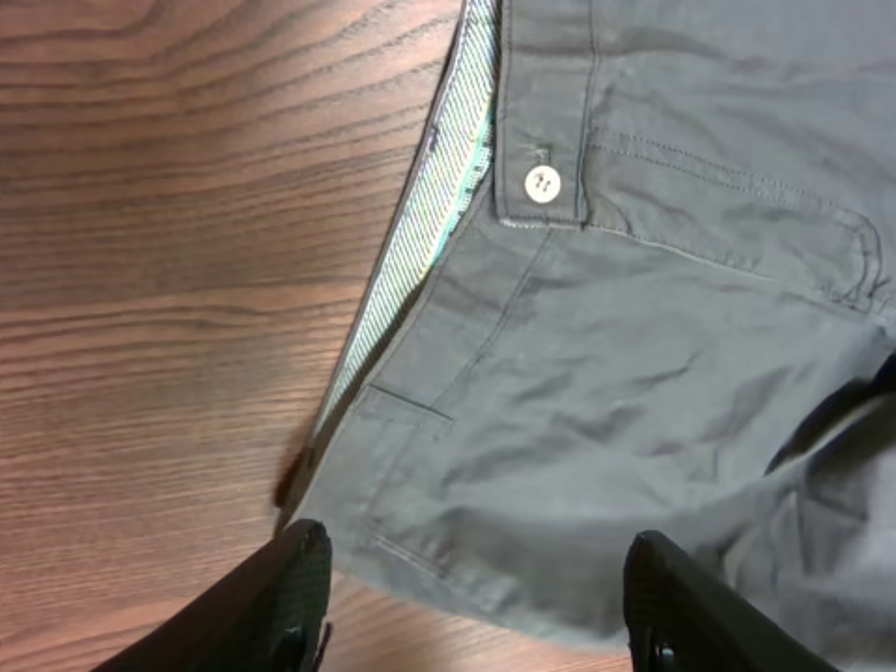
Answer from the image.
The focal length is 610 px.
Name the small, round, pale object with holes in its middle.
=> It is a button.
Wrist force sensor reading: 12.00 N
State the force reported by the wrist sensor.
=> 12.00 N
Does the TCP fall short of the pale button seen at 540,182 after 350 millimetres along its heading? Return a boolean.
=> false
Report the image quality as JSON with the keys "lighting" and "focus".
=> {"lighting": "bright enough to see the scene clearly, with some soft shadows in the folds", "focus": "slightly soft overall"}
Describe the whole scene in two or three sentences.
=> A grey garment with stitched seams and a buttoned flap lies on a brown wood-grain surface. A strip of fine mesh-like, light material shows along the garment's left edge. Two dark gripper fingers reach in from the bottom of the view.
